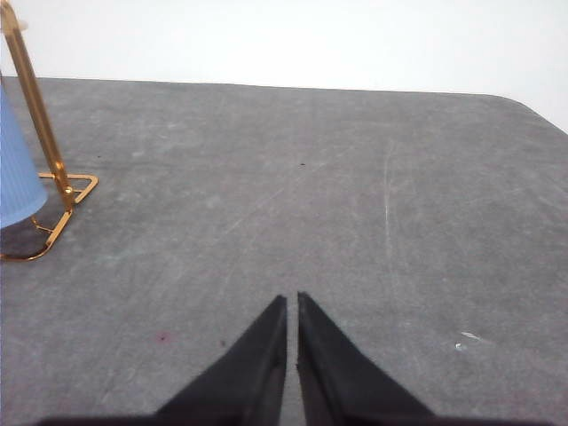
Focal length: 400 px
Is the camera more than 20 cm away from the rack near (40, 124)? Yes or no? Yes.
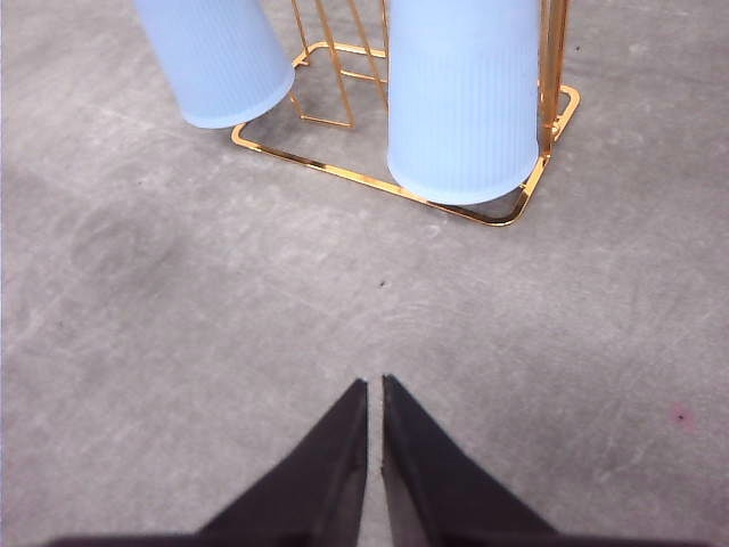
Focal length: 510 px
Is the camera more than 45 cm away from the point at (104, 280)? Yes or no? No.
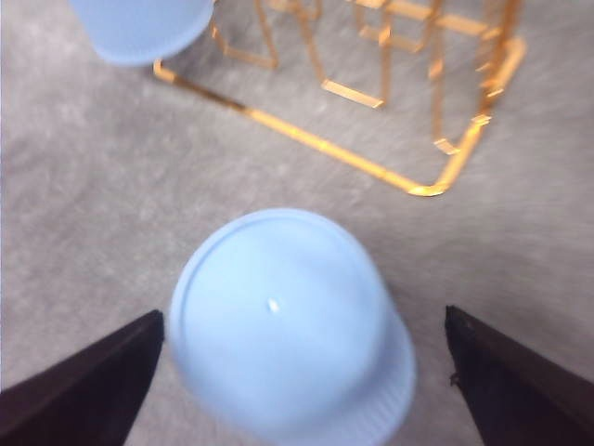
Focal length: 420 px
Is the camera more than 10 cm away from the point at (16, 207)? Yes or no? Yes.
